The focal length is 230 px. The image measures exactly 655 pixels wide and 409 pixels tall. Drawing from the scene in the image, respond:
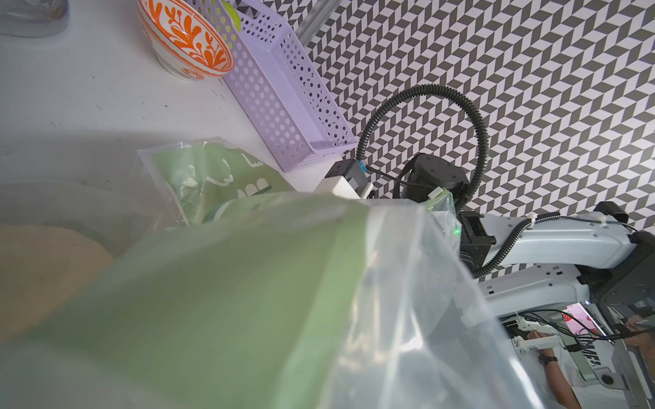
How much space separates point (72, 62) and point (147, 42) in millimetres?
112

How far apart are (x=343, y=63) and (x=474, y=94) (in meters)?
0.36

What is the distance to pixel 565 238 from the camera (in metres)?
0.31

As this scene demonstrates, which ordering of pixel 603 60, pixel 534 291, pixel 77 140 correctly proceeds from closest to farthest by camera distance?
pixel 77 140, pixel 534 291, pixel 603 60

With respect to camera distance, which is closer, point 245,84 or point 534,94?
point 245,84

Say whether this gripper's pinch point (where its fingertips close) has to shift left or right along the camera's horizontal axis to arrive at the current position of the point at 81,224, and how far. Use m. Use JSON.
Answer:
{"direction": "left", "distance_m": 0.227}

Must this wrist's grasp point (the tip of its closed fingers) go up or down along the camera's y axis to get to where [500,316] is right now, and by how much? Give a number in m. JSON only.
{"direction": "down", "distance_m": 0.111}

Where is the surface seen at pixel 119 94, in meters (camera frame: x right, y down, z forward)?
(-0.262, -0.135, 0.264)

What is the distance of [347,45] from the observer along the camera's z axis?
64.3cm

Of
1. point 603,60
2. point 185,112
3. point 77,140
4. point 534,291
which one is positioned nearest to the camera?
point 77,140

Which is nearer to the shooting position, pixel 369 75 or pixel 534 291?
pixel 534 291

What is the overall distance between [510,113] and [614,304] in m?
0.43

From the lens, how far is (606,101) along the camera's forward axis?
50.5 centimetres

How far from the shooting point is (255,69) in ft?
1.22

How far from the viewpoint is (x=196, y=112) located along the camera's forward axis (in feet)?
1.10

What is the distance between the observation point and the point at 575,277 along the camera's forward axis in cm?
35.0

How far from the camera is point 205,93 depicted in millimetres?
364

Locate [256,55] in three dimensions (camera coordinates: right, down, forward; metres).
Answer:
(-0.208, -0.356, 0.531)

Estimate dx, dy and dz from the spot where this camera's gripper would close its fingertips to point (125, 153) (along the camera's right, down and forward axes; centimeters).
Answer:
(-23.6, -11.6, 14.8)

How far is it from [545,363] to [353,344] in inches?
57.46

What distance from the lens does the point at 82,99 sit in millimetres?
235

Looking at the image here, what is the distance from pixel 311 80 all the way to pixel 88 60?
40.8 centimetres

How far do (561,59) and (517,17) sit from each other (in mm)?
131

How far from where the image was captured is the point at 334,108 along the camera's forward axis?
1.900 ft

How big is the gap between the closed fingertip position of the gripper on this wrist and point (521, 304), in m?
0.43

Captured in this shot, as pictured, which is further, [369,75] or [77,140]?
[369,75]

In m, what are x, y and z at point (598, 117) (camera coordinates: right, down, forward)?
(0.567, -0.217, 0.515)
